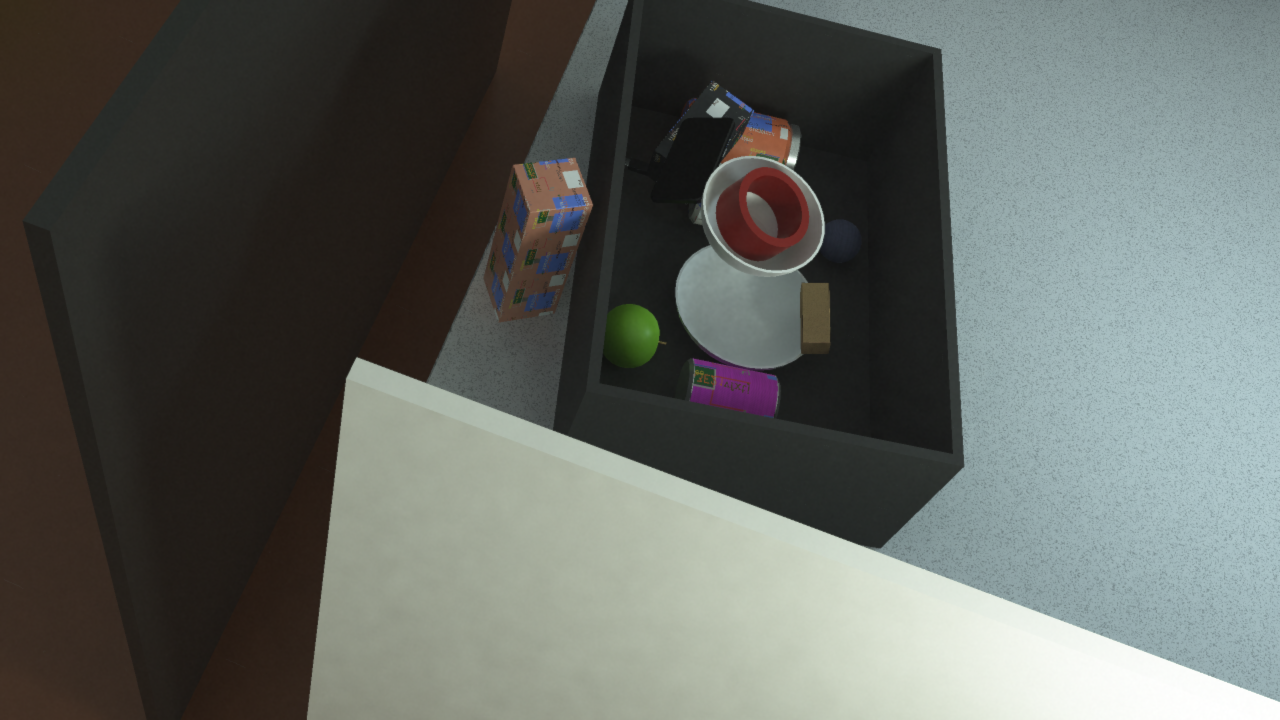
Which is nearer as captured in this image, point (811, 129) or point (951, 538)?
point (951, 538)

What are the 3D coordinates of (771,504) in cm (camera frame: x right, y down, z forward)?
(14.6, 16.1, 146.8)

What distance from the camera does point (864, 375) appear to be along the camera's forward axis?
1.66 m

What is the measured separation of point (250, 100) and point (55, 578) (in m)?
1.26

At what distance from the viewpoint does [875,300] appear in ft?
5.57

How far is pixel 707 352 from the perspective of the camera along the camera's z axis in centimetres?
157.2

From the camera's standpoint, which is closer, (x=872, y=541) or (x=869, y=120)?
(x=872, y=541)

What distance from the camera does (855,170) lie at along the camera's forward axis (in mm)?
1836

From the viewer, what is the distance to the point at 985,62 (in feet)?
6.64

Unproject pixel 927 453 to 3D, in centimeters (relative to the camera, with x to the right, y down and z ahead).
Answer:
(29.5, 9.6, 135.6)

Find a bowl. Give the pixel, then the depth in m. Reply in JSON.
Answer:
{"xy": [740, 312], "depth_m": 1.657}

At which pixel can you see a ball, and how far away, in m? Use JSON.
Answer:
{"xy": [840, 241], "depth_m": 1.697}

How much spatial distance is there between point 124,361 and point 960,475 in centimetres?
97.1

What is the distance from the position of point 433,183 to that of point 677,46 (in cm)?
109.3

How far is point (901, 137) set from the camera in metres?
1.73

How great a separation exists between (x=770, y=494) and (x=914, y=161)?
0.49 metres

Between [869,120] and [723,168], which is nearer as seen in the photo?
[723,168]

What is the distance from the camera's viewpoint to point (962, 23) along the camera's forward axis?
2.06 m

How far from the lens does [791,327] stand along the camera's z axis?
1651mm
